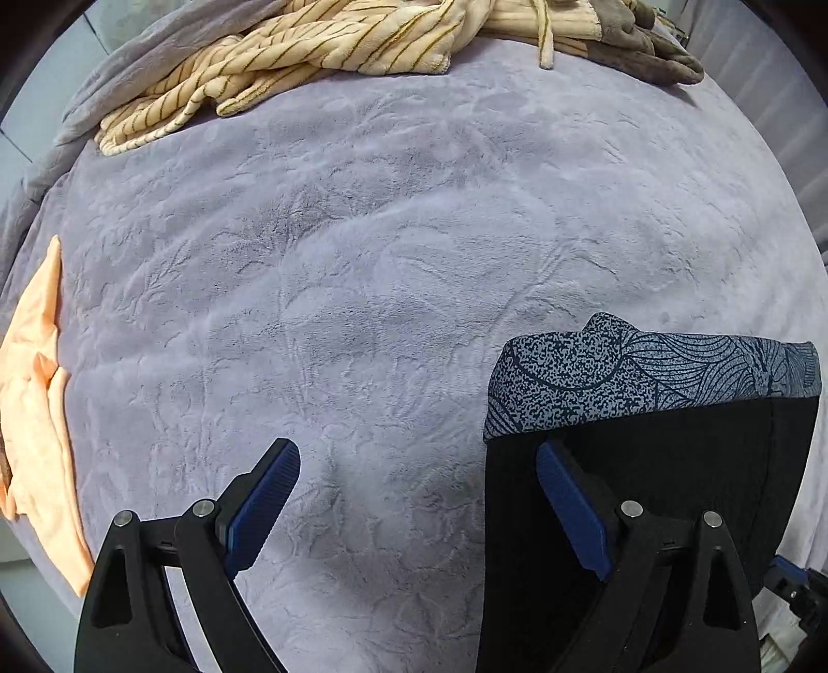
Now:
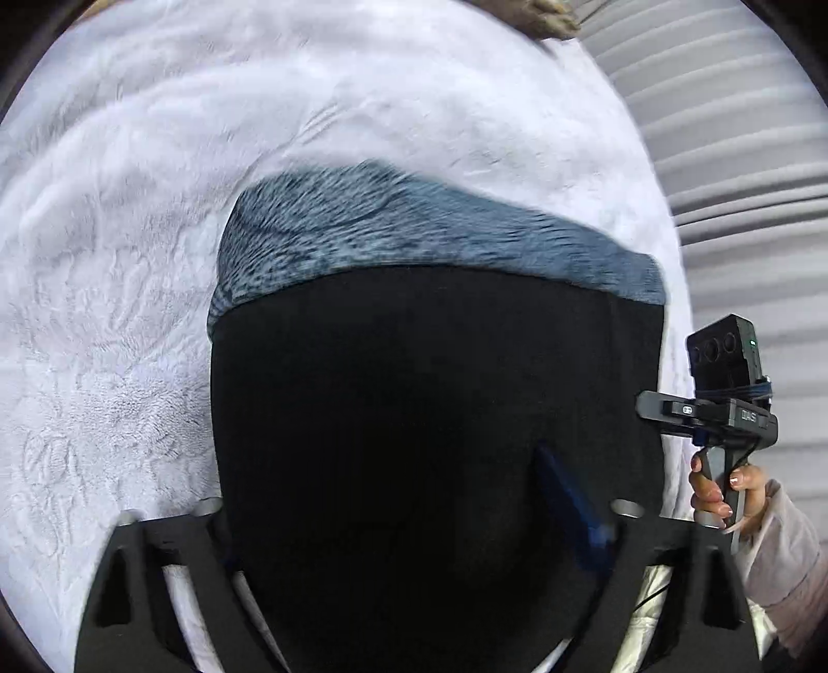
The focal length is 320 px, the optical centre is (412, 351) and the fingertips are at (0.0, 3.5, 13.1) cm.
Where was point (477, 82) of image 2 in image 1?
[652, 184]
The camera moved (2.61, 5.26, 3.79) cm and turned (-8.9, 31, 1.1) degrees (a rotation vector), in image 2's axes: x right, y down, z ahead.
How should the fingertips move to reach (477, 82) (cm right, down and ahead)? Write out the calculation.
In image 1: (652, 184)
Lens distortion: too large to triangulate
Depth ≈ 18.8 cm
Right of the camera ≈ 5.3 cm
Down from the camera ≈ -22.0 cm
Offset = (right, down, depth) − fingertips = (5.3, -22.0, 18.8) − (0.0, 3.5, 13.1) = (5.3, -25.5, 5.7) cm
If I closed now, would that point be between the fingertips? no
